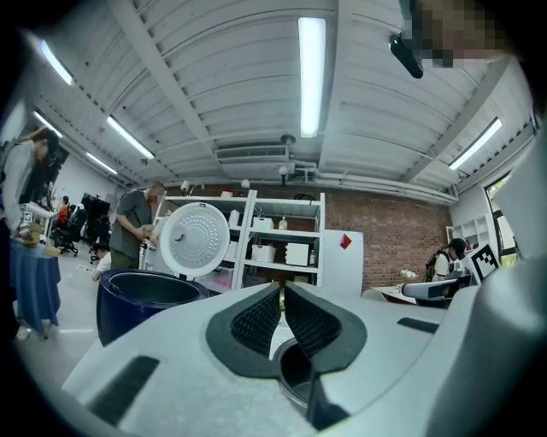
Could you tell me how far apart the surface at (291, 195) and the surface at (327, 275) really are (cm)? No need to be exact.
Roughly 154 cm.
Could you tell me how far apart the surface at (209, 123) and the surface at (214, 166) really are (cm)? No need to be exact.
Roughly 115 cm.
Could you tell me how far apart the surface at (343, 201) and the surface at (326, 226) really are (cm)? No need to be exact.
Roughly 60 cm.
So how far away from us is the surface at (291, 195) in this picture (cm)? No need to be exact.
Estimated at 241 cm.
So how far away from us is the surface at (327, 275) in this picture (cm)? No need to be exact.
The surface at (327, 275) sits about 138 cm away.
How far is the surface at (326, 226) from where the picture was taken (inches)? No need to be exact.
It's about 85 in away.
